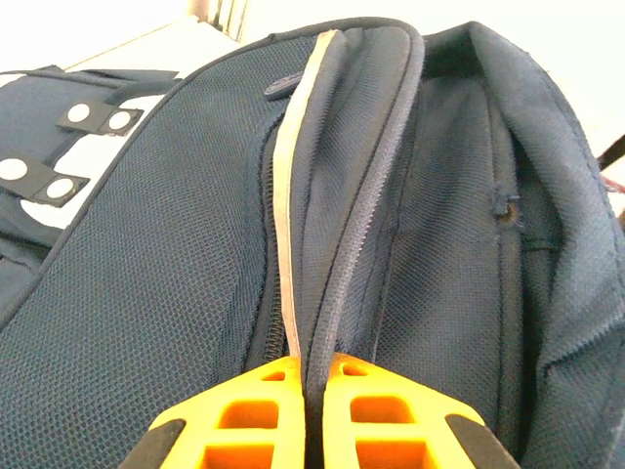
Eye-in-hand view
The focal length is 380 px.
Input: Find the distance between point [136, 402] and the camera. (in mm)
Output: 107 millimetres
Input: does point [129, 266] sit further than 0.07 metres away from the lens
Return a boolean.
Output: True
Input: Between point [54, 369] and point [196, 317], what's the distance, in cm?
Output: 4.6 centimetres
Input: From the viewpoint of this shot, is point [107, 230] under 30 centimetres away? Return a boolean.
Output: True
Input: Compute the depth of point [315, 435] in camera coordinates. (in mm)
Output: 70 millimetres
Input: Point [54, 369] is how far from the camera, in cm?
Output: 11.4 centimetres
